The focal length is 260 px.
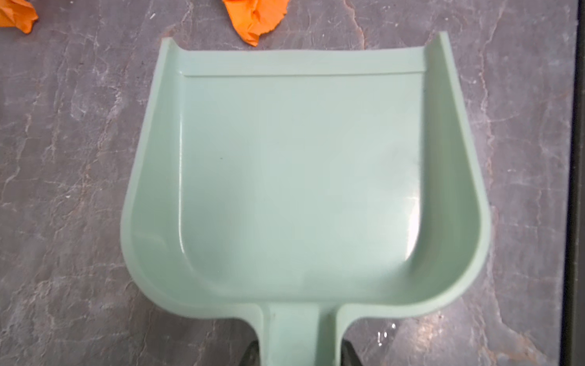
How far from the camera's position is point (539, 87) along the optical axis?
0.535 ft

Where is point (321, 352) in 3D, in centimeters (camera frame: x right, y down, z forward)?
(0.9, 5.0, 8.0)

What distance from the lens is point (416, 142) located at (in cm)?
12.9

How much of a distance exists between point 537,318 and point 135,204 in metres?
0.195

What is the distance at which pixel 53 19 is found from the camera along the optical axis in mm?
222

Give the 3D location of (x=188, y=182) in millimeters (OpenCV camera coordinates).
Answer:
(-52, 0, 134)

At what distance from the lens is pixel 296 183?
130mm

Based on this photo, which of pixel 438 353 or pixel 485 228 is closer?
pixel 485 228

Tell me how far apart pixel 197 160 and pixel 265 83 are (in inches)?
2.07

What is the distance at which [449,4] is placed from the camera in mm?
189

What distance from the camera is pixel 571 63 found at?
16.6 cm

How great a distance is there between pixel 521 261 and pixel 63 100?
306 mm

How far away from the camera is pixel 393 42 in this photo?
184 millimetres

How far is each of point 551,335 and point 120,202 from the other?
0.818 ft

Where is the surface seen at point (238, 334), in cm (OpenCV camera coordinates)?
(-2.9, 7.6, 13.7)

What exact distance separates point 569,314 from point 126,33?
1.064 feet

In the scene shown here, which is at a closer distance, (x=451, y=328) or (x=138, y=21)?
(x=451, y=328)

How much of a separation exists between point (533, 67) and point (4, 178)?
0.352 metres

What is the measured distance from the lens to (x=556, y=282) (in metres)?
0.129

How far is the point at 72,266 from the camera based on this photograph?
158 mm

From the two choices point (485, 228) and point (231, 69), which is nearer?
point (485, 228)

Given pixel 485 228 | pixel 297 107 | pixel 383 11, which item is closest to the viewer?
pixel 485 228

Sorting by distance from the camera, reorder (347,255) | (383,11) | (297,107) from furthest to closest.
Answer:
(383,11) > (297,107) > (347,255)
